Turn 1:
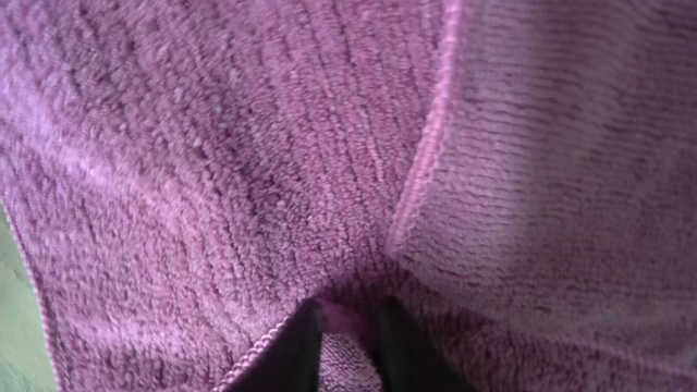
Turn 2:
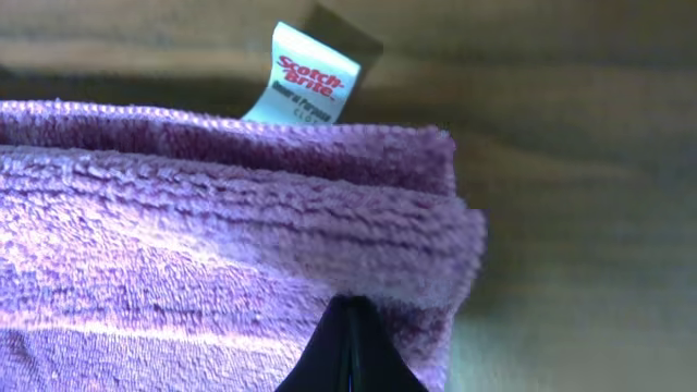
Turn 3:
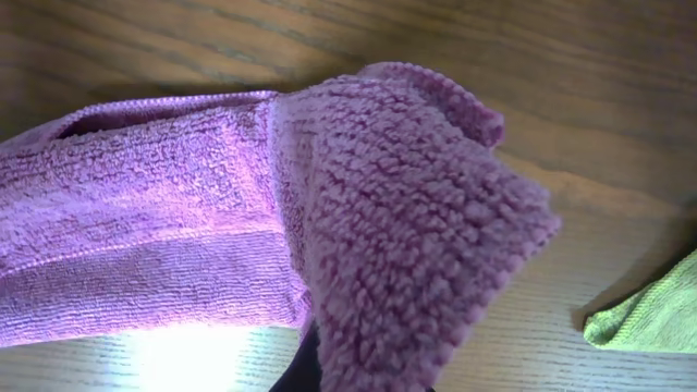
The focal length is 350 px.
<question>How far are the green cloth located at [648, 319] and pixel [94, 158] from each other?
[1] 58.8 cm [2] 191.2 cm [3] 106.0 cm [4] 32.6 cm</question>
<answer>[4]</answer>
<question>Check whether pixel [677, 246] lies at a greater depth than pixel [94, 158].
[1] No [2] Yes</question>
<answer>[2]</answer>
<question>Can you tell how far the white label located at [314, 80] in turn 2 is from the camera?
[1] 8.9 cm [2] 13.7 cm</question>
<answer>[1]</answer>
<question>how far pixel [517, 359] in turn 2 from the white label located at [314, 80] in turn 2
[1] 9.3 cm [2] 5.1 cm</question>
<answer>[1]</answer>
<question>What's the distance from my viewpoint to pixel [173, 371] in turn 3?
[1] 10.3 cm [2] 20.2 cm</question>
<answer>[2]</answer>
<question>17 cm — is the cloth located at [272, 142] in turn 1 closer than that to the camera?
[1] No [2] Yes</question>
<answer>[2]</answer>
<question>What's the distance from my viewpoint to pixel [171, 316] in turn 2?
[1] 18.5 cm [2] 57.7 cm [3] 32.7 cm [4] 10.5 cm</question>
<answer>[4]</answer>
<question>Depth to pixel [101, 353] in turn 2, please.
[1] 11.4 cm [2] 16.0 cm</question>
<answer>[1]</answer>
